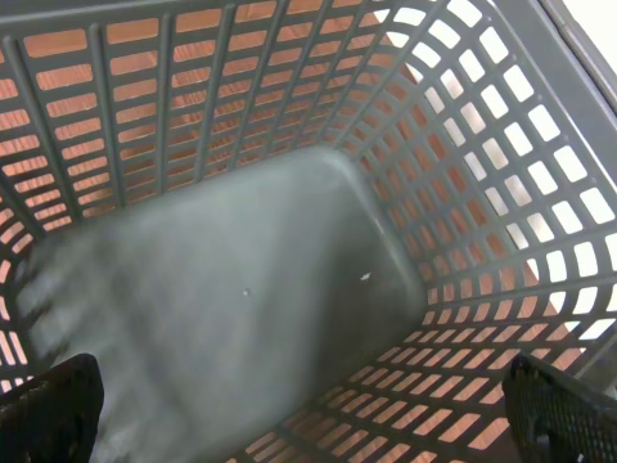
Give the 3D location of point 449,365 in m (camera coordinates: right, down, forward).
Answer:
(0.109, 0.105, 0.326)

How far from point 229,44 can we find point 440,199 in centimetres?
24.8

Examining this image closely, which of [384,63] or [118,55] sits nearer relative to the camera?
[118,55]

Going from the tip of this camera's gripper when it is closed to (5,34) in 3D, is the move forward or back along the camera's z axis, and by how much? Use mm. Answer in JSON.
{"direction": "forward", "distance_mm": 91}

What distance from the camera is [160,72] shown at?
0.258 m

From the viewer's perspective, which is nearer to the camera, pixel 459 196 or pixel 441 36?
pixel 441 36

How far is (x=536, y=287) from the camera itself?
1.140 feet

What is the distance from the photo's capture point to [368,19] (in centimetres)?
32.8

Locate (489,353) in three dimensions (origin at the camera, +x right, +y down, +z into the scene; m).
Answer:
(0.135, 0.091, 0.313)

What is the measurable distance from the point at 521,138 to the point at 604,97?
2.45 inches

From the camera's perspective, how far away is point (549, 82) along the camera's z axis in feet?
0.979

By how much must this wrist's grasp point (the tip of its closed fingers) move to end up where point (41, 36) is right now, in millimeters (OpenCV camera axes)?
(-125, -128, 101)

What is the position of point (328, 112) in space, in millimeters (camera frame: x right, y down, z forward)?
(20, -121, 425)

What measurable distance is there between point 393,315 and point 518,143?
8.33 inches

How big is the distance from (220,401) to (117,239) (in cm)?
17.2

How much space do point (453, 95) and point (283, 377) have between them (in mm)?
297

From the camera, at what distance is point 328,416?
33.8cm

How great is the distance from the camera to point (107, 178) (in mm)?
327

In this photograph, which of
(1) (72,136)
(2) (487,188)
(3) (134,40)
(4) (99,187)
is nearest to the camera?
(3) (134,40)

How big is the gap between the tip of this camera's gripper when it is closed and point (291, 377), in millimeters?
315

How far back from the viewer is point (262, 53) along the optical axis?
294mm

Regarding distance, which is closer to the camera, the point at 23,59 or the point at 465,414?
the point at 23,59

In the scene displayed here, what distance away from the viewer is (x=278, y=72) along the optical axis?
32.3 cm

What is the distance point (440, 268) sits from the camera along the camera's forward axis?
0.441 m

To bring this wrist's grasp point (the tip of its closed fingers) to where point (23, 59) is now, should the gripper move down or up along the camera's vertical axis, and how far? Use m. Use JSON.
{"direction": "up", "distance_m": 0.119}

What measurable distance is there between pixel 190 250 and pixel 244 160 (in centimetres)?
10.5

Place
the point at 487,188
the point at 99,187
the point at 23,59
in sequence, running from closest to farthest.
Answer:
the point at 23,59
the point at 99,187
the point at 487,188
